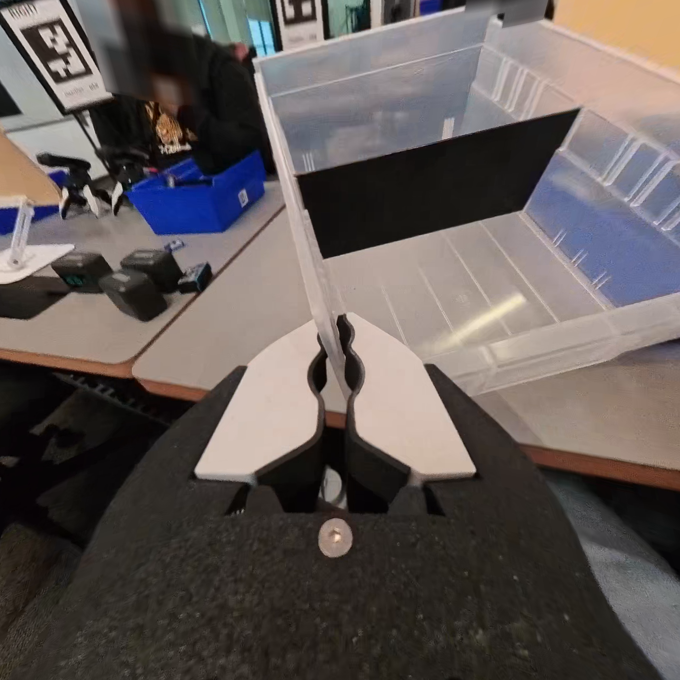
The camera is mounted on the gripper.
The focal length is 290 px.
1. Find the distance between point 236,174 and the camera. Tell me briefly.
Estimated at 26.5 inches.
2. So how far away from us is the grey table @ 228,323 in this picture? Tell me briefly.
15.4 inches.
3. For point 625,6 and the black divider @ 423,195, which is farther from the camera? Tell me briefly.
It's point 625,6.
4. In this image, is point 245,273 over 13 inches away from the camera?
yep
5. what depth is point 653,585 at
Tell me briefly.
Its depth is about 8.5 inches.
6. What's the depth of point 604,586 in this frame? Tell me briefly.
About 8.7 inches from the camera.
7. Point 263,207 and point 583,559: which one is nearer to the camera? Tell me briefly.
Pretty sure it's point 583,559.
